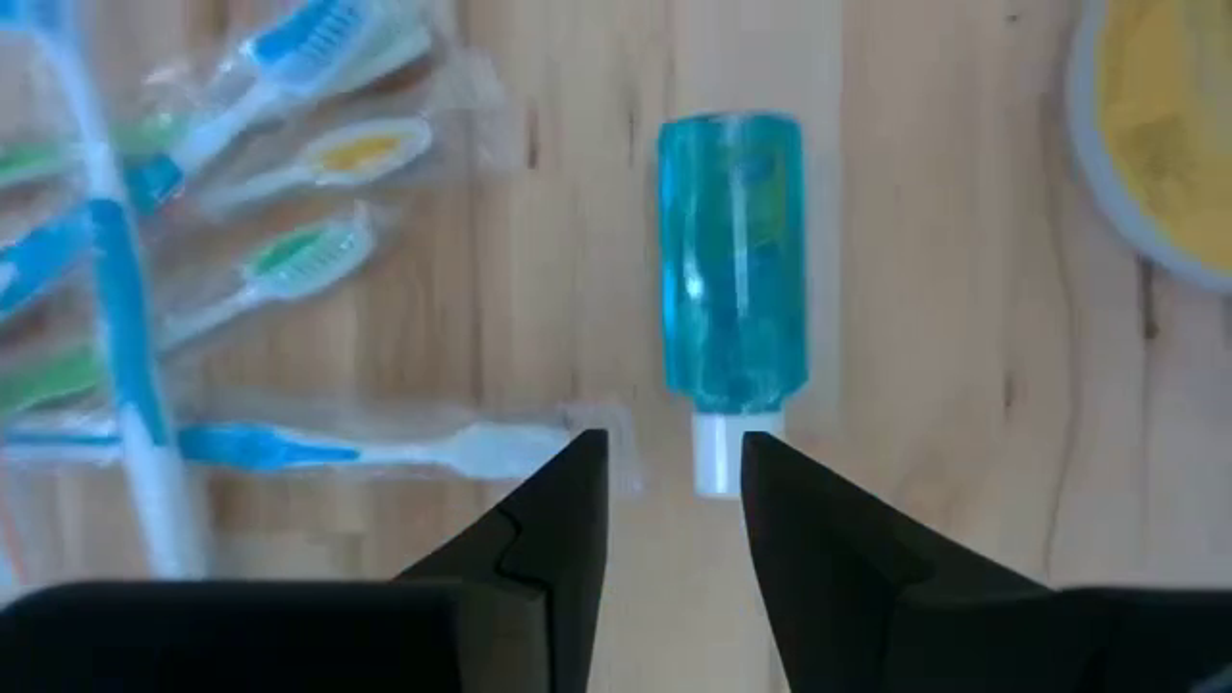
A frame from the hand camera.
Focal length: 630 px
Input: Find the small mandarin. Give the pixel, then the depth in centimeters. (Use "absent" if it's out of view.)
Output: absent
Input: the small teal toothpaste tube, width
(Use "absent" if it's out of view.)
Output: 3.4 centimetres
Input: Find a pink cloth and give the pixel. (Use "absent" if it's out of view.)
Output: absent
